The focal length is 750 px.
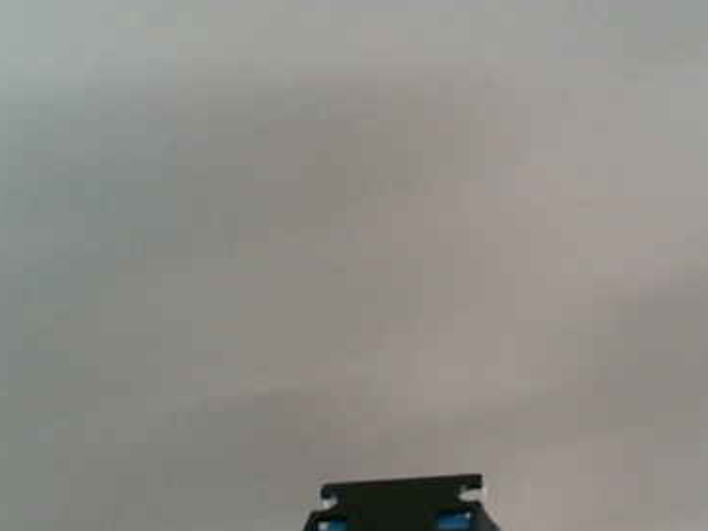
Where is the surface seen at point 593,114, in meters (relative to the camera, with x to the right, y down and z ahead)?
(0.063, -0.040, 0.194)

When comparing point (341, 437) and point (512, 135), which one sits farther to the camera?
point (341, 437)

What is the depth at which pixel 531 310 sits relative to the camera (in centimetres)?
21.5

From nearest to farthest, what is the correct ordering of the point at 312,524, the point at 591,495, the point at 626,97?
the point at 312,524
the point at 626,97
the point at 591,495

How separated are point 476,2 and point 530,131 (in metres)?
0.04

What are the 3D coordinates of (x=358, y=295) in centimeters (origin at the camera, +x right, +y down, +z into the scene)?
(0.2, 0.9, 22.0)

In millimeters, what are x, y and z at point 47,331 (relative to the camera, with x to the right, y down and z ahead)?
(-90, 20, 235)

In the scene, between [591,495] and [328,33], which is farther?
[591,495]

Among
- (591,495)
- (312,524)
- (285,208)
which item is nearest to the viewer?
(312,524)

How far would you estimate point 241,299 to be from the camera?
0.22 metres

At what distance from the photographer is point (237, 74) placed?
20.2 centimetres

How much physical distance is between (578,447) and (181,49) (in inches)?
6.40

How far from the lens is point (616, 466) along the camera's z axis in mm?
230

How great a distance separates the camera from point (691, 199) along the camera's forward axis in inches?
7.80

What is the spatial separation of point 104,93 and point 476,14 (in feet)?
0.32

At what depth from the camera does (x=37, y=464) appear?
9.97 inches

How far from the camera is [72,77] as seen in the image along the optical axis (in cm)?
20.8

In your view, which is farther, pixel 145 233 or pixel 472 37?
pixel 145 233

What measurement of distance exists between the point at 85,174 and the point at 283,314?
65 millimetres

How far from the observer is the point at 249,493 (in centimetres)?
24.9

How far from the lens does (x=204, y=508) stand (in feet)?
0.83

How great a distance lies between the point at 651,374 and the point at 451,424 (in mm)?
64

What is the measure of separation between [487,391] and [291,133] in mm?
95
